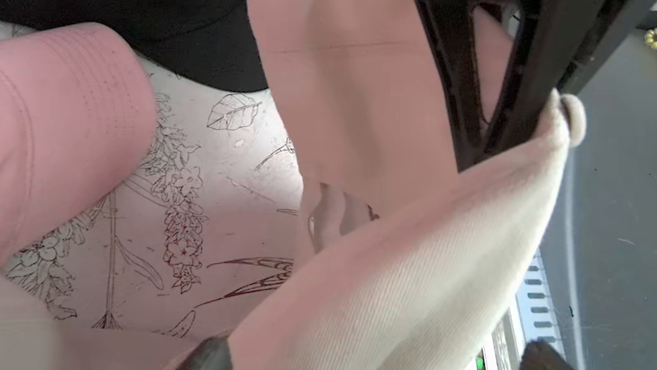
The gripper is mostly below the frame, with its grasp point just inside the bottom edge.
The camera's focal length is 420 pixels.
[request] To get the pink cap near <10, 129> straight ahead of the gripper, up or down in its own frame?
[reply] down
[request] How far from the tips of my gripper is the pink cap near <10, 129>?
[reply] 27.1 cm
